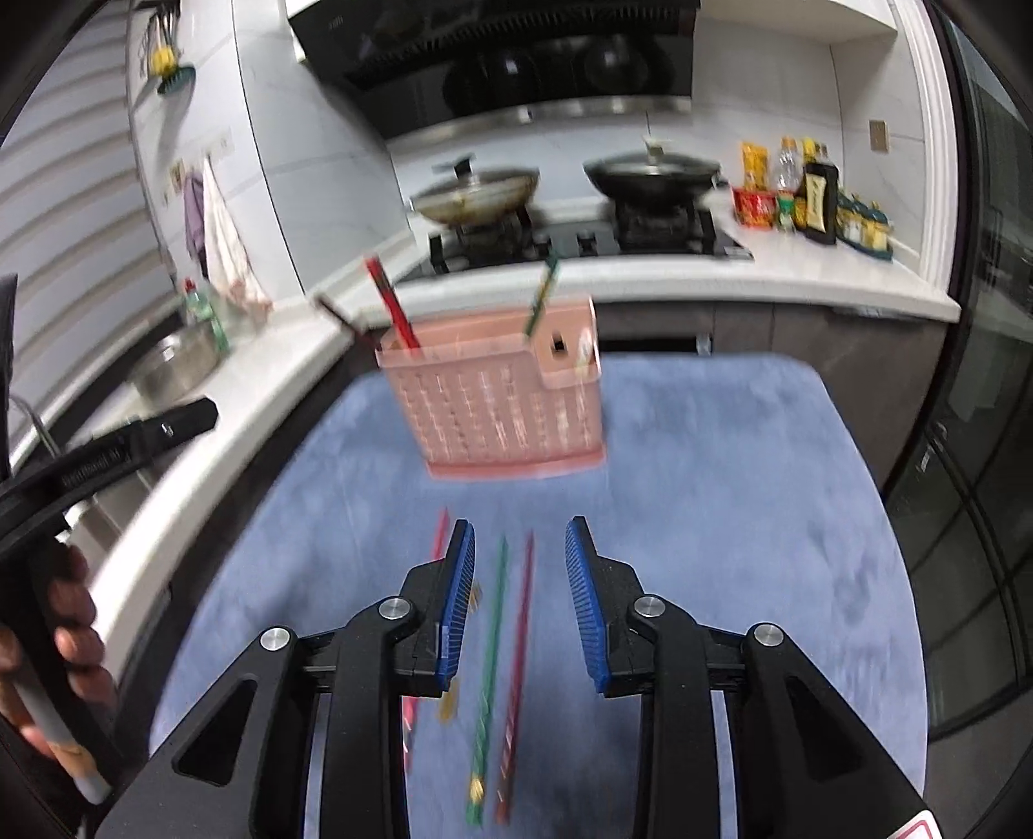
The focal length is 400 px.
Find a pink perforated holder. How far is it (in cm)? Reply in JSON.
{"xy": [492, 403], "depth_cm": 33.8}
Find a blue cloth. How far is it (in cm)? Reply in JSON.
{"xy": [733, 488], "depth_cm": 32.8}
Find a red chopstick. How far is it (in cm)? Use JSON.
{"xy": [507, 767], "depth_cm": 19.2}
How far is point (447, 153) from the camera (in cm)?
98.7
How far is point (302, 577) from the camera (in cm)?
33.8
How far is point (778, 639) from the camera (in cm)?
6.0
